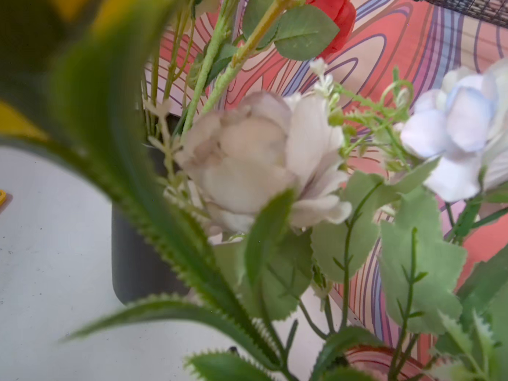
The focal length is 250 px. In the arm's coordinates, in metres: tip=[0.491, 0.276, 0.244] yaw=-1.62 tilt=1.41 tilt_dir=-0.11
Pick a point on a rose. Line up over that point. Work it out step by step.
Rose: at (346, 16)
Spot straight below the gripper: (283, 359)
Offset right in the picture ≈ 0.019 m
Offset up in the picture ≈ 0.264 m
Picture right, in the arm's axes = (cos(yaw), sin(yaw)) = (cos(-1.62), sin(-1.62)) = (-0.049, -0.999)
Picture up, in the arm's axes = (-sin(yaw), cos(yaw)) = (0.999, -0.049)
Move = offset right · picture right + offset up · picture up = 0.019 · (-0.049, -0.999) + 0.264 · (0.999, -0.049) = (0.263, -0.032) m
Target = tip + move = (0.491, 0.276) + (0.263, -0.032) = (0.754, 0.244) m
Distance to move = √(0.263² + (-0.032)²) = 0.265 m
Lined up already (within 0.02 m)? 0.265 ≥ 0.02, so no
